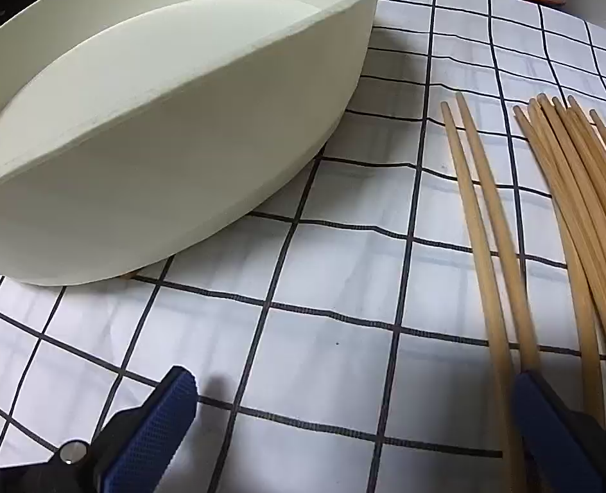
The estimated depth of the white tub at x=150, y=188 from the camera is 106 mm.
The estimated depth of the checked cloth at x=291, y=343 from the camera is 131 mm.
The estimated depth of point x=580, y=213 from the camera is 147 mm.
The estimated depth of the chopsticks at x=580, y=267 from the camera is 134 mm.
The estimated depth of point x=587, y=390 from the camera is 106 mm.
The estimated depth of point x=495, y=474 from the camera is 97 mm.
